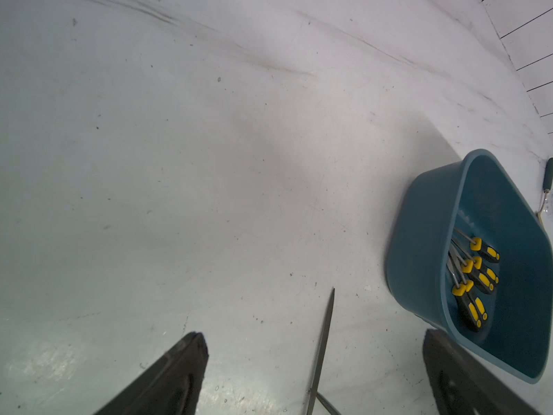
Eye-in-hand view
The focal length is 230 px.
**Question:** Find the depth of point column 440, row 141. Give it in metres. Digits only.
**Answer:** 0.27

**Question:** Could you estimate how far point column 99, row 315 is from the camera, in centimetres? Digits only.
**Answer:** 13

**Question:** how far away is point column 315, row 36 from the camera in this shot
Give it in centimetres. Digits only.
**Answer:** 20

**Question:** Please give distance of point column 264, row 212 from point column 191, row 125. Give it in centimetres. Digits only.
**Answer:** 7

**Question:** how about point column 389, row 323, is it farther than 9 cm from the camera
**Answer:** Yes.

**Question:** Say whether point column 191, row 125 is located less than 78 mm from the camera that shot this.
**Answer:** No.

